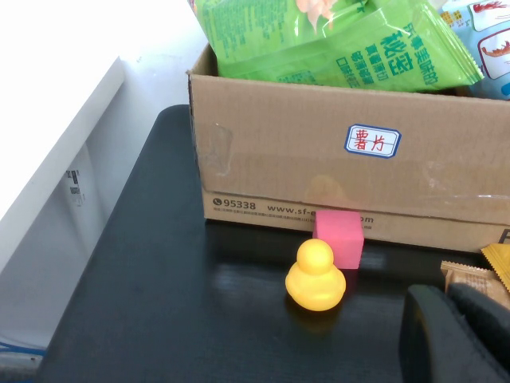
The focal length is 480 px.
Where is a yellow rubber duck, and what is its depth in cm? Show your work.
Pixel: (316, 275)
Edges: (304, 308), (331, 249)
Size in pixels = √((331 − 304)² + (308 − 249)²) = 65 px
Actual size ≈ 4.9 cm
Distance from the camera = focal length × actual size ÷ size in pixels = 480 × 4.9 ÷ 65 = 36.2 cm
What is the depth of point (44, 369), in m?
0.332
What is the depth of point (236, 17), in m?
0.360
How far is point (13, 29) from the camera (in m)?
0.587
